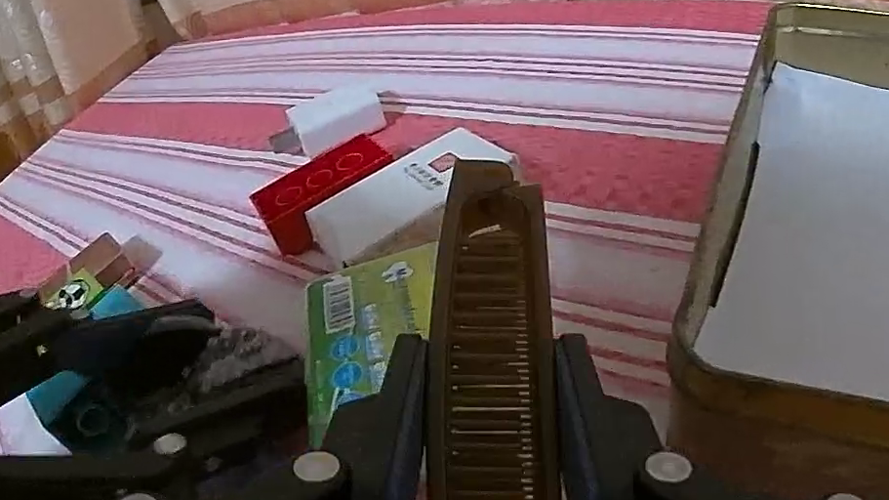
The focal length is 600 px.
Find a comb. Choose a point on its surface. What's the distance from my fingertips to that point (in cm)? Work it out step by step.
Where the fingertips would meet: pixel (490, 361), depth ≈ 12.9 cm
Comb: pixel (491, 319), depth ≈ 11.8 cm
Ahead = object depth - fingertip depth = 11.8 - 12.9 = -1.1 cm
Right of the fingertips ≈ 0.0 cm
Down from the fingertips ≈ -1.2 cm
Straight-line distance = sqrt(ahead^2 + right^2 + down^2) = sqrt((-1.1)^2 + 0.0^2 + (-1.2)^2) = 1.6 cm
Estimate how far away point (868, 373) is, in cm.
14.0
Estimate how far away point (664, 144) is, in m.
0.257
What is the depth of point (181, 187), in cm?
33.1
